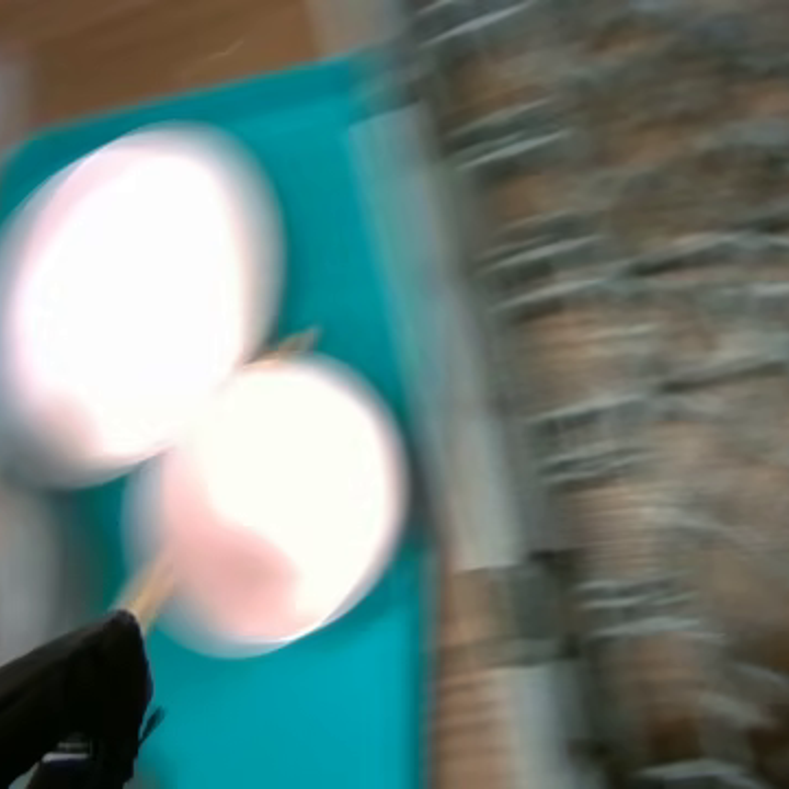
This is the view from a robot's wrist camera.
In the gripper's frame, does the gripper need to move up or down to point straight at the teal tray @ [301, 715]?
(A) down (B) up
(A)
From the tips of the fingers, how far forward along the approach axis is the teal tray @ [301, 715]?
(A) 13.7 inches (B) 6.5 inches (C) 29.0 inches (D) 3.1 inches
(B)
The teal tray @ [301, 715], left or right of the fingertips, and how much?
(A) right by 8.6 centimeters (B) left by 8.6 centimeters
(B)
